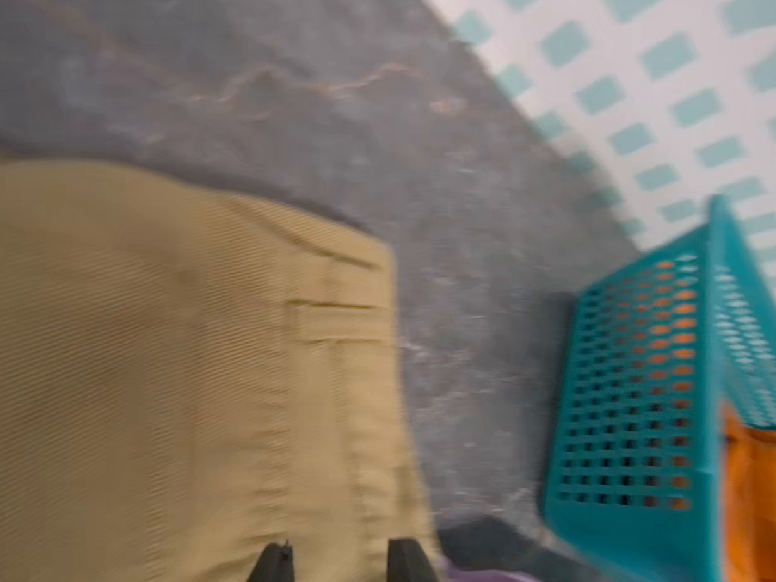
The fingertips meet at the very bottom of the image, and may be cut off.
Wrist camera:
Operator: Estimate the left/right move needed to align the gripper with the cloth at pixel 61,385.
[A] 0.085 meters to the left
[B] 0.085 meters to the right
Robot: A
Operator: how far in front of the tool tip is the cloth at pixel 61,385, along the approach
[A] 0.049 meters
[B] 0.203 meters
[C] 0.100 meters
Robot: A
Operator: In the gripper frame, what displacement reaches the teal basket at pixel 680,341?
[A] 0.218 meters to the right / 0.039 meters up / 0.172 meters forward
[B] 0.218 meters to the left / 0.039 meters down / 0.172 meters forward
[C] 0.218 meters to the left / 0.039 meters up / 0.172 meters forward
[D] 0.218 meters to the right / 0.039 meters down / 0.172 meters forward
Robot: D
